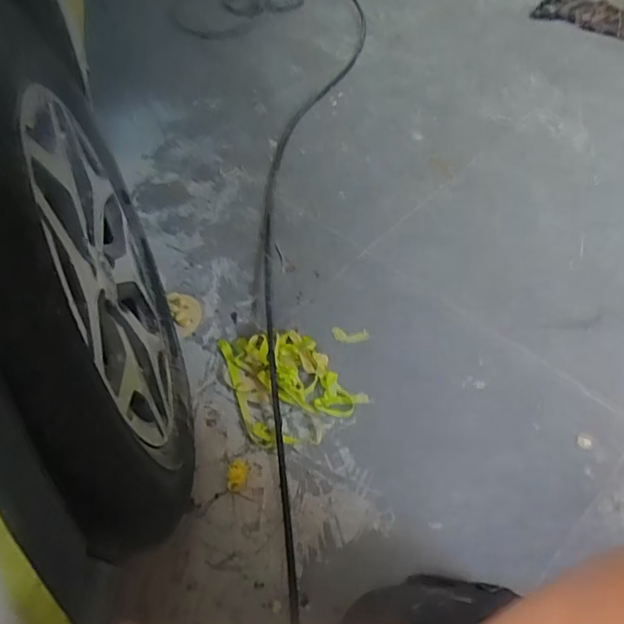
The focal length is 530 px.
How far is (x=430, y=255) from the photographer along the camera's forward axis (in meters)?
1.082

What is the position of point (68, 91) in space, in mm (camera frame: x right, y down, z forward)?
(-373, -338, 813)

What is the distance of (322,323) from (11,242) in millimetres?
700

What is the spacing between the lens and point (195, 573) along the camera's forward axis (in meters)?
0.759

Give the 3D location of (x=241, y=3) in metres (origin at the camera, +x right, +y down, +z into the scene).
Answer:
(-0.326, -1.432, 2.469)

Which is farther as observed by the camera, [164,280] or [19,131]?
[164,280]

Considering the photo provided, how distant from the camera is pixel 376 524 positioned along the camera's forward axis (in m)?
0.786

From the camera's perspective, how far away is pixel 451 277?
3.435 feet

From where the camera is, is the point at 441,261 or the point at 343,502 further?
the point at 441,261

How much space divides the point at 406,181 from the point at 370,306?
34.4 cm

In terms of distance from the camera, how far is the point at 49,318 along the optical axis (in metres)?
0.405

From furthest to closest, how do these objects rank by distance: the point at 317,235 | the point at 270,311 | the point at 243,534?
the point at 317,235 > the point at 270,311 > the point at 243,534

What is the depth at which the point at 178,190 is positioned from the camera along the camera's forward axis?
1.363 m

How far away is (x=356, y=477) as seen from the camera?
82.9 centimetres

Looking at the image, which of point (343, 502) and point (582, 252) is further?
point (582, 252)

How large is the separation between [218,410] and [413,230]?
1.781ft

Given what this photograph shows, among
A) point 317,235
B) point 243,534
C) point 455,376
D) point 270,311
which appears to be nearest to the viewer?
point 243,534

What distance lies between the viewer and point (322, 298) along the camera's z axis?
1086 millimetres

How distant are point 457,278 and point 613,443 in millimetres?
393

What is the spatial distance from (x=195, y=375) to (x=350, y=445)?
1.017 feet

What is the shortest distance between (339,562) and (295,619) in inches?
3.77

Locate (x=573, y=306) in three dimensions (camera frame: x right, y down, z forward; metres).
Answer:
(0.472, -0.010, 0.961)

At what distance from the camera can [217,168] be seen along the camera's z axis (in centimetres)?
147.8
